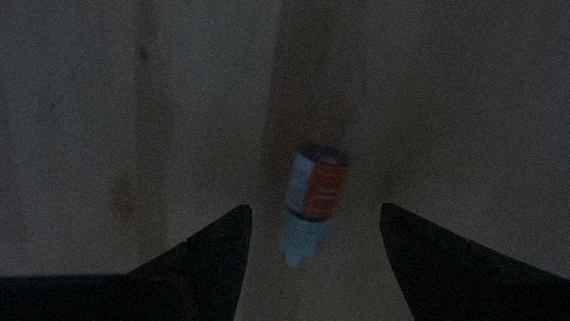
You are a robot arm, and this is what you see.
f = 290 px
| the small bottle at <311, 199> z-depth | 97 mm |
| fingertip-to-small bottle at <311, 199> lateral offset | 2 mm to the left |
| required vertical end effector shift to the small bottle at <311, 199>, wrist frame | 11 mm up |
